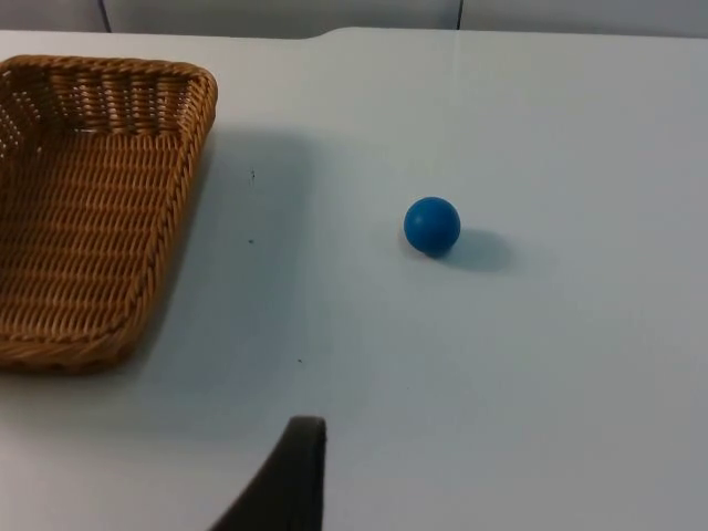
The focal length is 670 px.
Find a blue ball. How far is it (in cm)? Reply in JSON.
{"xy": [431, 224], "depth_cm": 48.1}
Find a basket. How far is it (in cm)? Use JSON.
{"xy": [104, 135], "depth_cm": 57.7}
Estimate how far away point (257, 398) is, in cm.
42.7
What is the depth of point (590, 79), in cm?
64.4
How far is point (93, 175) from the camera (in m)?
0.55
